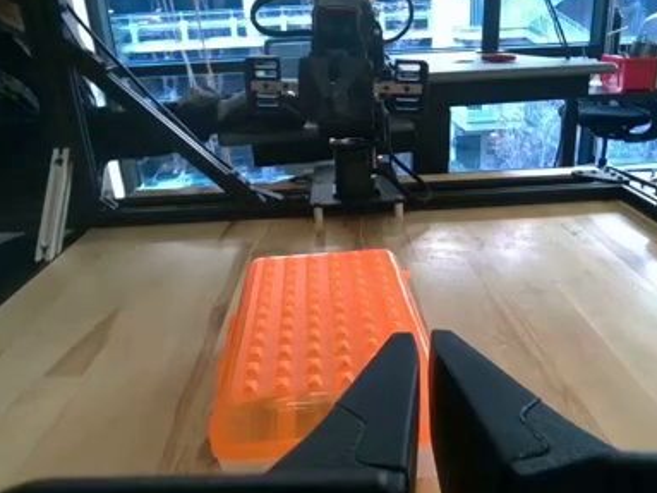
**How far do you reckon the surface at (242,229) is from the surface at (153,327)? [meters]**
approx. 0.254 m

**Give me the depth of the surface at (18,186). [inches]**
approx. 32.7 in

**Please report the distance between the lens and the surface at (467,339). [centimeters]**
approx. 43.7 cm

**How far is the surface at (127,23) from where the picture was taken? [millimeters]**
approx. 3337 mm

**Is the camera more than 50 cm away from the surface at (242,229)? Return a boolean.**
true

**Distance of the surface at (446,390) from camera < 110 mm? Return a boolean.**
true

